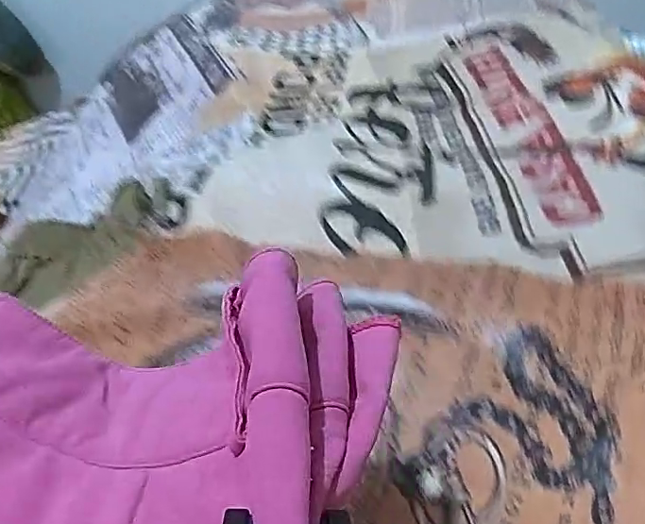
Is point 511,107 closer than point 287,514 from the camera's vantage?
No

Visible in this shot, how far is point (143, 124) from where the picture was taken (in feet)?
2.008

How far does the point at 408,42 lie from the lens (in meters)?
0.564

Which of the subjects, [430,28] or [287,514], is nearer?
[287,514]

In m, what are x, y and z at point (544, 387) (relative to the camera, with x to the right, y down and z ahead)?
(0.098, 0.051, 0.240)

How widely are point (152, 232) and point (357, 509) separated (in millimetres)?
234

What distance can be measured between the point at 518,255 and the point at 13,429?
0.264m

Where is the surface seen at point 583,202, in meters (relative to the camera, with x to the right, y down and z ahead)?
(0.158, -0.042, 0.331)

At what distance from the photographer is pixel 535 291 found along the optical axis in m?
0.280

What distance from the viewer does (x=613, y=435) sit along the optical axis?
0.702ft

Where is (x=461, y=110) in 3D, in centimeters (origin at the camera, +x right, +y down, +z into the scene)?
(10.8, -12.1, 44.0)

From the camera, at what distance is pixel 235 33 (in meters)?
0.628

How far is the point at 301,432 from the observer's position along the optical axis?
0.114 meters

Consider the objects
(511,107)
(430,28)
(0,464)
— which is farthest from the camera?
(430,28)

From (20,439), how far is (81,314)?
0.505ft

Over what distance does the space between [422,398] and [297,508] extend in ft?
0.497

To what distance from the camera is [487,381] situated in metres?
0.246

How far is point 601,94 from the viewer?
1.289 feet

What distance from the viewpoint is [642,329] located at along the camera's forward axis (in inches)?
9.66

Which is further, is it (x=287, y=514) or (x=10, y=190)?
(x=10, y=190)

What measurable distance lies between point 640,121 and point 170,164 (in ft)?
1.394

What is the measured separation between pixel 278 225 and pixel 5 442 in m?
0.218

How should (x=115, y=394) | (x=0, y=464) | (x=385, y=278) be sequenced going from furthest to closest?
(x=385, y=278) > (x=115, y=394) > (x=0, y=464)
